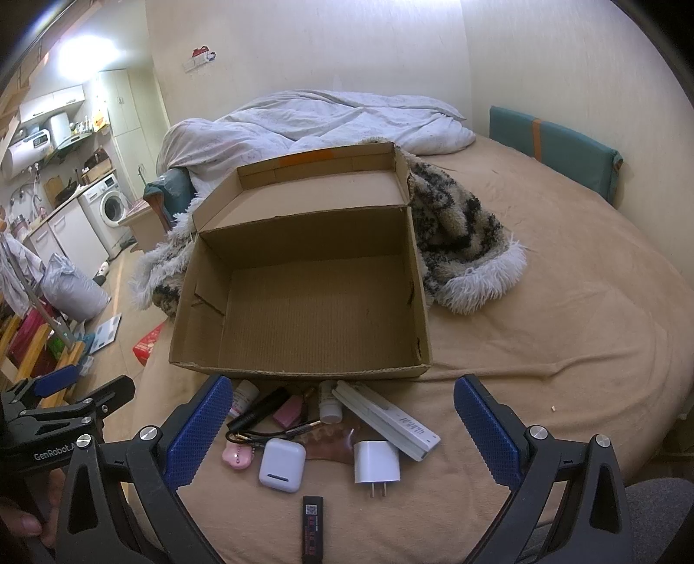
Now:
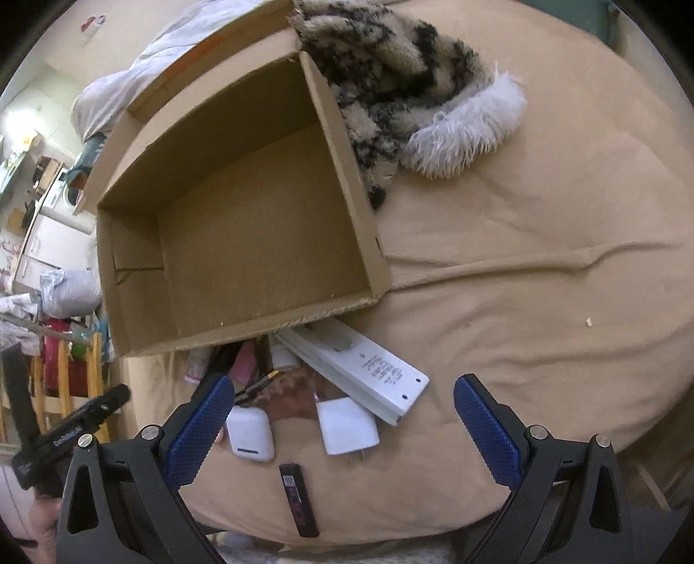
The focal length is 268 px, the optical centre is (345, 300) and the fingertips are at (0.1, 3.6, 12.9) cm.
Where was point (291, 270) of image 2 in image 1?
[346, 353]
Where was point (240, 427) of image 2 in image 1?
[277, 454]
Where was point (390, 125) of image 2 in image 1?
[434, 270]
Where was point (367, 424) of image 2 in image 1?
[394, 462]
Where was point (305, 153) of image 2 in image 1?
[378, 275]
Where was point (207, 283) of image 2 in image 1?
[266, 342]
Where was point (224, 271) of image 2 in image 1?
[286, 338]
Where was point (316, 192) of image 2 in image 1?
[379, 304]
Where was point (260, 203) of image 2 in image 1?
[332, 299]
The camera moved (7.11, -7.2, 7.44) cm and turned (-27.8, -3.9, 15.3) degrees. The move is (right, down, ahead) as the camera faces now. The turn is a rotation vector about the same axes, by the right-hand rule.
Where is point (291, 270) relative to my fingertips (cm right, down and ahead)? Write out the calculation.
Same point in image 1: (346, 353)
Lens distortion: small
Without the rotation = (346, 353) rotated by (27.8, 3.9, -15.3) degrees = (361, 217)
Disparity in x = 361 - 291 = 70 px
Pixels from centre = 361 - 345 = 16 px
Depth = (focal length * move right - pixels from centre * move ahead) / disparity = (268 * 7.11 - 16 * 7.44) / 70 = (1905.48 - 119.04) / 70 = 1786.44 / 70 = 25.5 cm
Right of the camera = (x - centre x) * depth / focal length = (291 - 345) * 25.5 / 268 = -5.1 cm
Down from the camera = (y - centre y) * depth / focal length = (270 - 300) * 25.5 / 268 = -2.9 cm
From the fingertips = (right, down, depth) - fingertips = (-5.1, -2.9, 25.5) - (0.1, 3.6, 12.9) = (-5.2, -6.5, 12.6) cm
Would closing now pinch that exact spot? no
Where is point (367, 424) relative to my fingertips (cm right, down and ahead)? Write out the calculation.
Same point in image 1: (394, 462)
Lens distortion: too large to triangulate
Depth by eye: about 18.1 cm
Right of the camera: about 1.6 cm
Down from the camera: about 9.0 cm
From the fingertips = (right, down, depth) - fingertips = (1.6, 9.0, 18.1) - (0.1, 3.6, 12.9) = (1.5, 5.4, 5.2) cm
Would closing now pinch that exact spot? no
